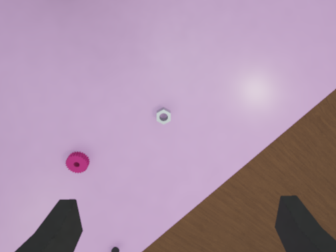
### distance from camera to the nut at (163, 120)? Round it. Don't use digits.
Thirty-six centimetres.

### What's the camera's distance to the gear at (77, 162)? Round it. Don't use digits.
Thirty-eight centimetres.

### Looking at this photo, what's the depth of point (308, 106)? Round it. Don't use digits.
Thirty-six centimetres.

